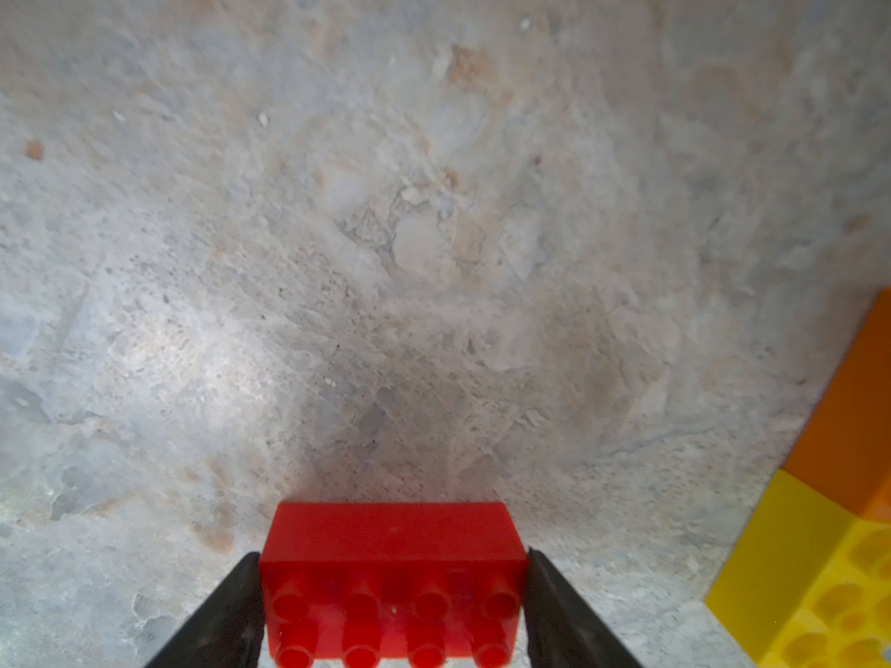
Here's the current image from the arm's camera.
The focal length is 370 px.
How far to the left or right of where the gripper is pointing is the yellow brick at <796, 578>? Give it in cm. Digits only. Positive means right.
+10.3
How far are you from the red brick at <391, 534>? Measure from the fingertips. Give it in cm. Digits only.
1.0
